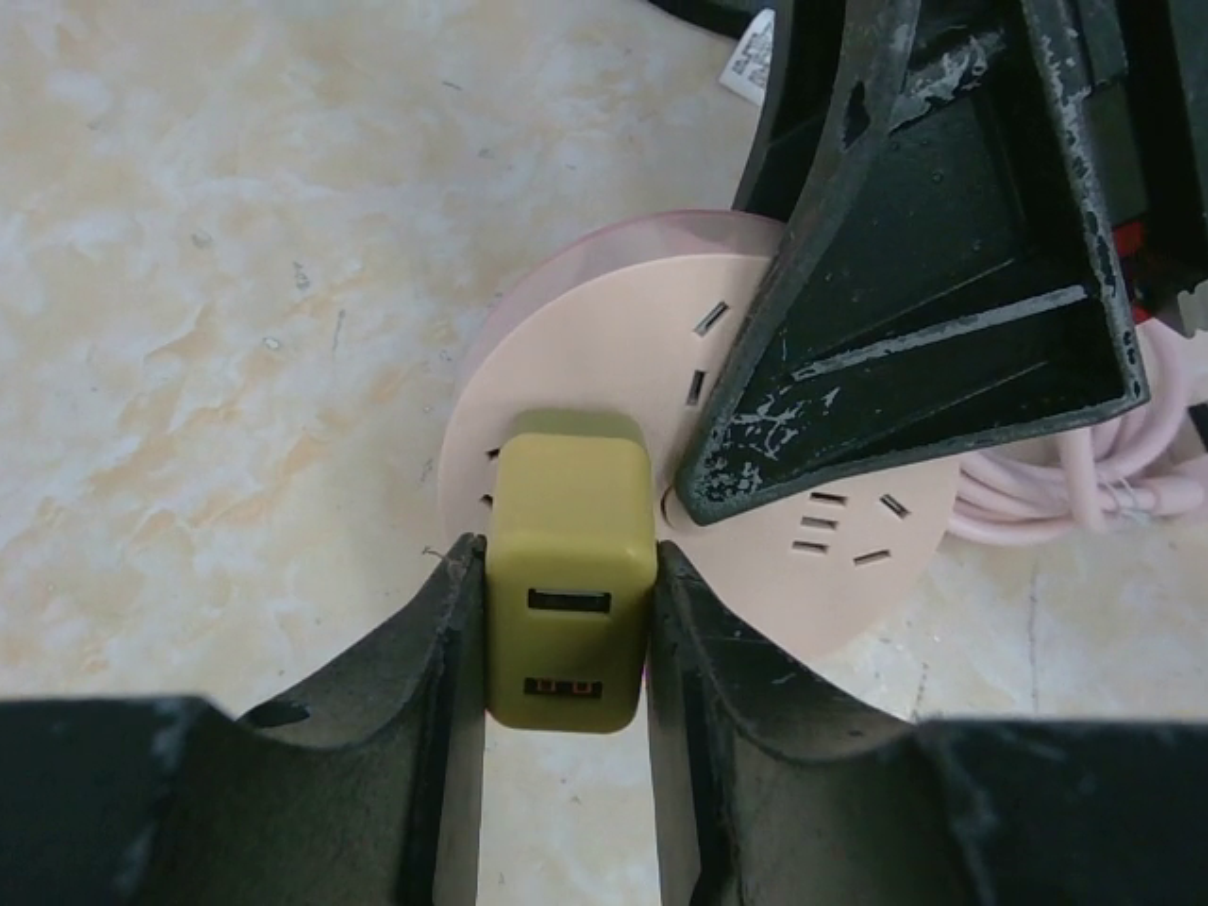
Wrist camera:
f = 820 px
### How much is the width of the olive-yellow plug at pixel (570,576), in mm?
~24 mm

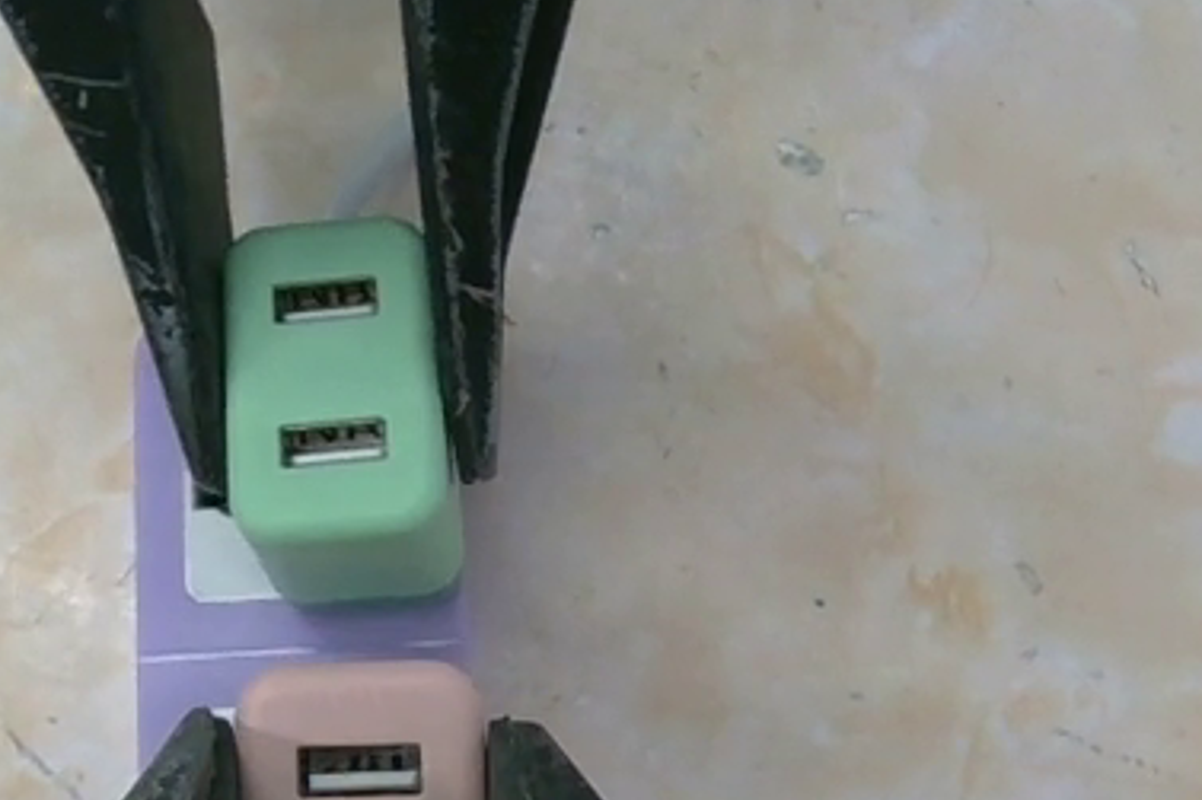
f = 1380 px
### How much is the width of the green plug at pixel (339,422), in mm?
~24 mm

